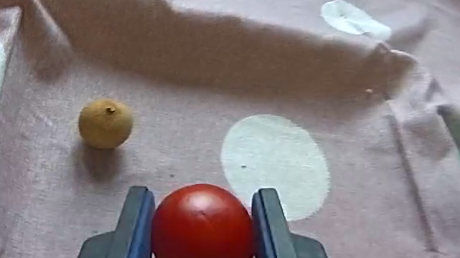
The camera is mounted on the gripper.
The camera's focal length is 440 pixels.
### To stop the small yellowish fruit @ 105,122 from being pushed sideways into the small red tomato @ 200,228, which side of the small yellowish fruit @ 105,122 should a stopper go on, right or left, as the camera sees it?
right

### Which side of the small red tomato @ 200,228 is the small yellowish fruit @ 105,122 not on, right or left?
right

### Relative to the small red tomato @ 200,228, does the small yellowish fruit @ 105,122 belong to the foreground or the background of the shot?
the background

